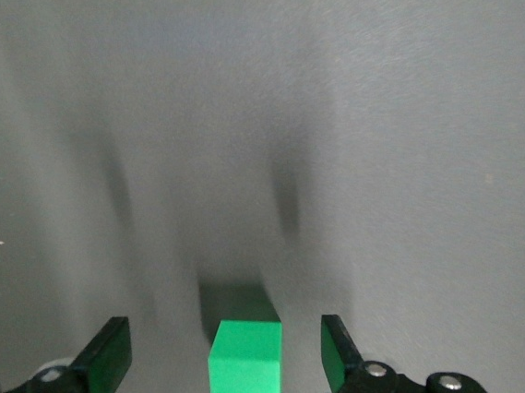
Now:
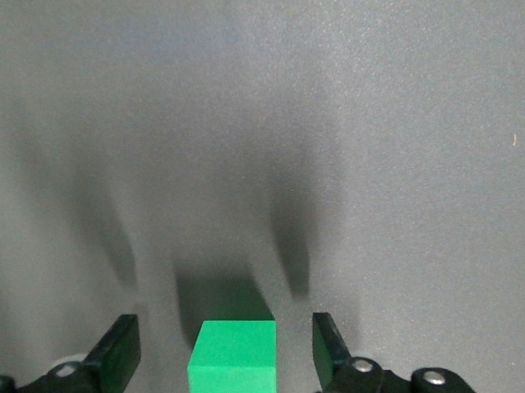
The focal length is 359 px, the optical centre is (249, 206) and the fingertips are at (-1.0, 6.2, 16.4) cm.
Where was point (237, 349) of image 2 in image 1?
[248, 345]
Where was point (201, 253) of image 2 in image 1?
[220, 264]
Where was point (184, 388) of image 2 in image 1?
[205, 377]
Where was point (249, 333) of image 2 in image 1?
[259, 332]
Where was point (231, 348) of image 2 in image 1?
[243, 344]
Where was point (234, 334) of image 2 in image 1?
[246, 333]
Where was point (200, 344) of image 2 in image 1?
[218, 340]
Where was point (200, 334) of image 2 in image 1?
[218, 332]
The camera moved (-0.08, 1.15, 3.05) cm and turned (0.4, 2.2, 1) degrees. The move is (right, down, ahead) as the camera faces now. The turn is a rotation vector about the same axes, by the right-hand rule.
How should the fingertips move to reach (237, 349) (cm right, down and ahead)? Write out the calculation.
In image 1: (248, 345)
Lens distortion: small
With the camera's turn undone = (248, 345) rotated by (-0.4, -2.2, -1) degrees = (237, 348)
Shift in y = 348 - 349 = -1 px, too small to triangulate
Depth: about 14.8 cm
Right of the camera = (x - centre x) * depth / focal length = (237 - 249) * 14.8 / 359 = -0.5 cm
Down from the camera = (y - centre y) * depth / focal length = (349 - 206) * 14.8 / 359 = 5.9 cm
Offset = (right, down, depth) - fingertips = (-0.5, 5.9, 14.8) - (-1.0, 6.2, 16.4) = (0.5, -0.3, -1.6) cm
Would the fingertips close on that exact spot? yes
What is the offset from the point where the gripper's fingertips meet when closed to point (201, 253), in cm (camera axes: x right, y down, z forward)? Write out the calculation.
In image 1: (220, 264)
Lens distortion: small, but there's too little parallax to triangulate reliably
Depth: about 16.3 cm
Right of the camera = (x - centre x) * depth / focal length = (201 - 249) * 16.3 / 359 = -2.2 cm
Down from the camera = (y - centre y) * depth / focal length = (253 - 206) * 16.3 / 359 = 2.1 cm
Offset = (right, down, depth) - fingertips = (-2.2, 2.1, 16.3) - (-1.0, 6.2, 16.4) = (-1.2, -4.1, -0.1) cm
Would the fingertips close on that exact spot? no
